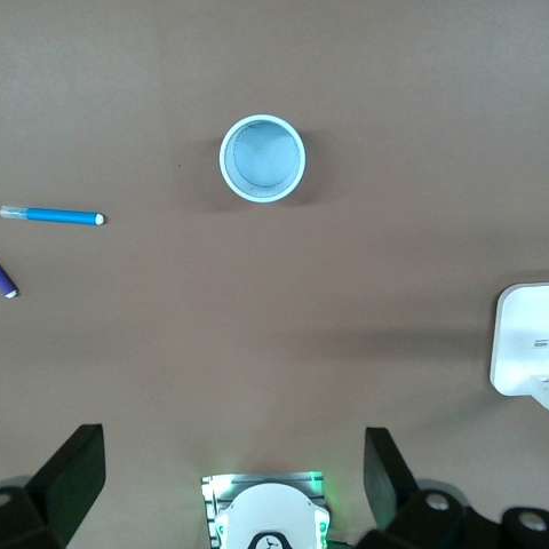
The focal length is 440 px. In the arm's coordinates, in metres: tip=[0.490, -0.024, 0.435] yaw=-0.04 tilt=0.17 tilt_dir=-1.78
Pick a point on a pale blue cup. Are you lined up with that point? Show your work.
Pale blue cup: at (262, 149)
Where the gripper would land: (267, 227)
Offset right in the image ≈ -0.004 m
Offset up in the image ≈ 0.101 m
Image right, in the arm's axes = (cos(yaw), sin(yaw)) = (cos(-0.04), sin(-0.04)) = (0.999, -0.040)
Image up, in the arm's axes = (-sin(yaw), cos(yaw)) = (0.040, 0.999)
Move = offset right * image right + offset up * image up = -0.004 * (0.999, -0.040) + 0.101 * (0.040, 0.999) = (0.000, 0.101) m
New position = tip + move = (0.490, -0.024) + (0.000, 0.101) = (0.490, 0.077) m
Distance to move = sqrt(0.000^2 + 0.101^2) = 0.101 m
Lined up (within 0.02 m)? 0.101 >= 0.02, so no
